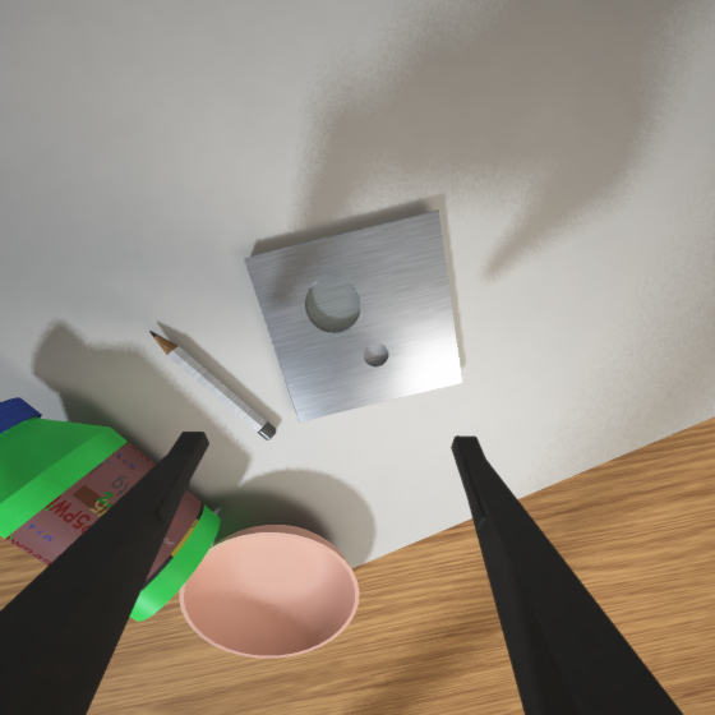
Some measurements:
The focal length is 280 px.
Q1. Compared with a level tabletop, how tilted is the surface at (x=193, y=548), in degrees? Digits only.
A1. 68

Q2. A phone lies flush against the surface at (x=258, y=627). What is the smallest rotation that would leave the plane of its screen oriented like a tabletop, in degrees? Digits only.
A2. 48

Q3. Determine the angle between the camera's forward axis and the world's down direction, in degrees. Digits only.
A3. 17

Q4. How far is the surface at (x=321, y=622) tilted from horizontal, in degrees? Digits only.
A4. 53

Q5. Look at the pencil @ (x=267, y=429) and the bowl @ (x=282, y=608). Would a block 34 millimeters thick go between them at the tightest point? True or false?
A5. True

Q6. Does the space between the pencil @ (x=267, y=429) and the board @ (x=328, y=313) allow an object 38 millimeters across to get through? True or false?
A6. False

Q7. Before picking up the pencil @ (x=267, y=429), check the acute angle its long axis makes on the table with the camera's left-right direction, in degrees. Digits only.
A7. 48

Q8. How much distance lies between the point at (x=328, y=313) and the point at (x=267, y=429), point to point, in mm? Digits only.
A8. 85

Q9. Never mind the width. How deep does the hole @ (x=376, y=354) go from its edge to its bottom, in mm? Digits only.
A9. 6

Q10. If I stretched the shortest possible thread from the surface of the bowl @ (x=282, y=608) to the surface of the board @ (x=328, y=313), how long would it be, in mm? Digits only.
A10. 72

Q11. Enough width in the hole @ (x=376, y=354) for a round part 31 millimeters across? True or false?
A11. False

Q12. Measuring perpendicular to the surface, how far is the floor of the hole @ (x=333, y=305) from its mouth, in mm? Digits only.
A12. 8

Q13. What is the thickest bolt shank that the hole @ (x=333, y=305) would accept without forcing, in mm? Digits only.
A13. 32

